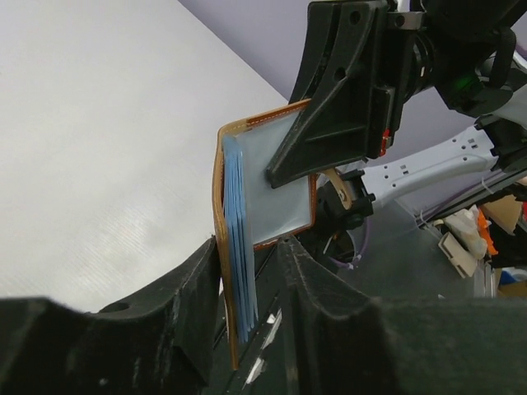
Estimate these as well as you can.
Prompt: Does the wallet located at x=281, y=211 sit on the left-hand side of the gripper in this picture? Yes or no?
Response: no

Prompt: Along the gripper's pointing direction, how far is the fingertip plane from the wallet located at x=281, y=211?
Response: about 61 mm

